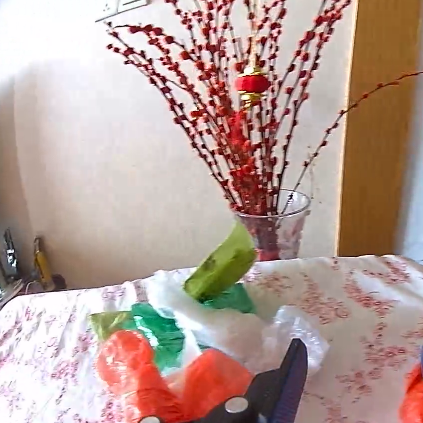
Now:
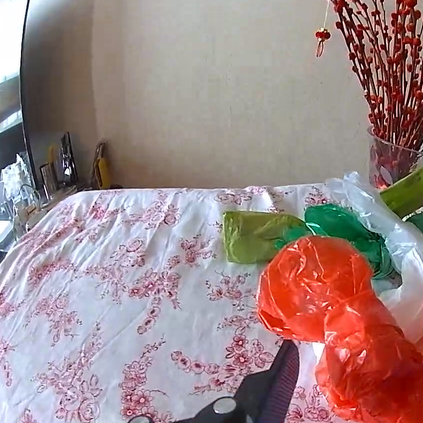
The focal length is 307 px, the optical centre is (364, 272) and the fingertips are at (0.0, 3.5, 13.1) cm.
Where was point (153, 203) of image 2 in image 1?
[63, 304]
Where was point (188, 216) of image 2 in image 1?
[83, 315]
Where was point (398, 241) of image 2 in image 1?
[180, 325]
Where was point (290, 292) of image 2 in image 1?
[111, 370]
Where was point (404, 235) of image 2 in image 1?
[182, 320]
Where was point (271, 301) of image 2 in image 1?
[103, 377]
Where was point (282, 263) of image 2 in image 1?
[104, 352]
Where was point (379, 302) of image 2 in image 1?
[154, 373]
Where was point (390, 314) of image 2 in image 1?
[159, 381]
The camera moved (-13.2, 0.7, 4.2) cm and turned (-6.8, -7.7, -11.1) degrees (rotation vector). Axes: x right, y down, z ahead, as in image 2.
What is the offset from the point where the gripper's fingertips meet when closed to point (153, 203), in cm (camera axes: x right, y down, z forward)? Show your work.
Same point in image 1: (63, 304)
Lens distortion: too large to triangulate
Depth by eye ~ 24.6 cm
Right of the camera ~ -21.0 cm
Down from the camera ~ -6.8 cm
Offset = (right, down, depth) - fingertips = (-21.0, -6.8, 24.6) - (0.0, 3.5, 13.1) = (-21.0, -10.3, 11.5) cm
Would the fingertips close on that exact spot? no
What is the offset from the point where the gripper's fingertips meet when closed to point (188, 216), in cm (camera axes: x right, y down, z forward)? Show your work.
Same point in image 1: (83, 315)
Lens distortion: too large to triangulate
Depth by eye ~ 23.5 cm
Right of the camera ~ -15.5 cm
Down from the camera ~ -4.9 cm
Offset = (right, down, depth) - fingertips = (-15.5, -4.9, 23.5) - (0.0, 3.5, 13.1) = (-15.5, -8.4, 10.4) cm
Would the fingertips close on that exact spot? no
